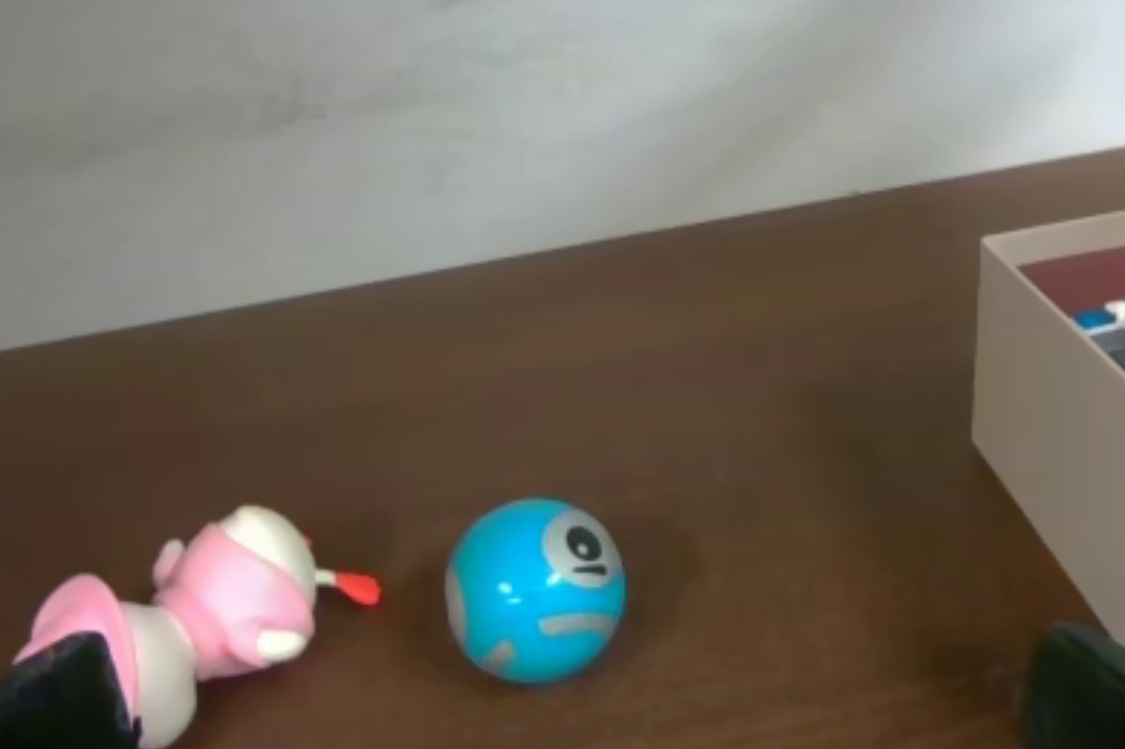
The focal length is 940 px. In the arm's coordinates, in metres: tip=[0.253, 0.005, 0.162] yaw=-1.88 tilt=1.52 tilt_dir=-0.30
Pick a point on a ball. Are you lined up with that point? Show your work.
Ball: pixel (536, 591)
Where the gripper would land if lowered vertically: below the picture
Gap right in the picture ~ -0.035 m
Gap up in the picture ~ 0.147 m
Picture right, in the arm's axes = (cos(yaw), sin(yaw)) = (cos(-1.88), sin(-1.88)) = (-0.304, -0.953)
Picture up, in the arm's axes = (-sin(yaw), cos(yaw)) = (0.953, -0.304)
Move = gap right * picture right + gap up * picture up = -0.035 * (-0.304, -0.953) + 0.147 * (0.953, -0.304) = (0.151, -0.011) m
Goal = tip + move = (0.253, 0.005) + (0.151, -0.011) = (0.404, -0.006) m
Distance to move = sqrt(0.151**2 + (-0.011)**2) = 0.151 m
Lined up (within 0.02 m)? 0.151 >= 0.02, so no
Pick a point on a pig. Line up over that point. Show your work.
Pig: pixel (192, 626)
Where the gripper would land if lowered vertically: below the picture
Gap right in the picture ~ -0.158 m
Gap up in the picture ~ 0.167 m
Picture right, in the arm's axes = (cos(yaw), sin(yaw)) = (cos(-1.88), sin(-1.88)) = (-0.304, -0.953)
Picture up, in the arm's axes = (-sin(yaw), cos(yaw)) = (0.953, -0.304)
Move = gap right * picture right + gap up * picture up = -0.158 * (-0.304, -0.953) + 0.167 * (0.953, -0.304) = (0.207, 0.100) m
Goal = tip + move = (0.253, 0.005) + (0.207, 0.100) = (0.460, 0.105) m
Distance to move = sqrt(0.207**2 + 0.100**2) = 0.230 m
Lined up before moving (within 0.02 m)? 0.230 >= 0.02, so no
